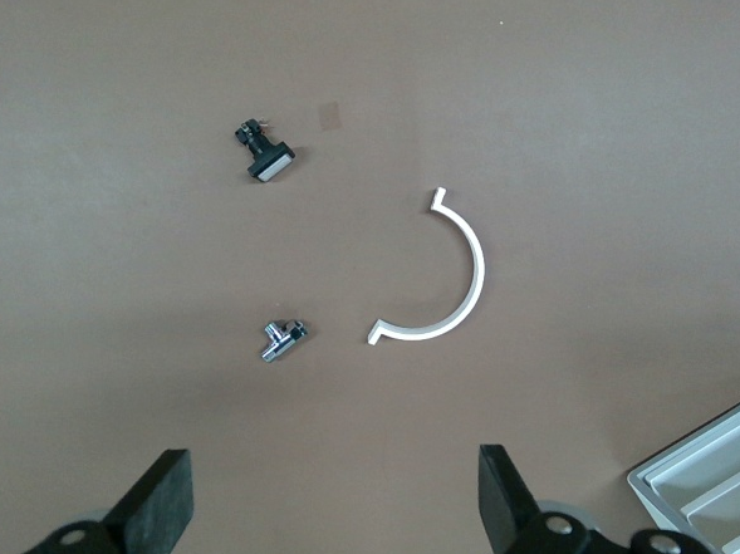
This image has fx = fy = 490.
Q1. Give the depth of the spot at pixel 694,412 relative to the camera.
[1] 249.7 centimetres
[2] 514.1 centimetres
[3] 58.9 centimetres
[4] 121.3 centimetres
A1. [3]

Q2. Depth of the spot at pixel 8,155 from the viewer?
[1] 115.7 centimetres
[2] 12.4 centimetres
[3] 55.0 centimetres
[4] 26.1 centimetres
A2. [3]

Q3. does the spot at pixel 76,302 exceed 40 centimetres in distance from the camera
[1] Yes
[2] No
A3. [1]

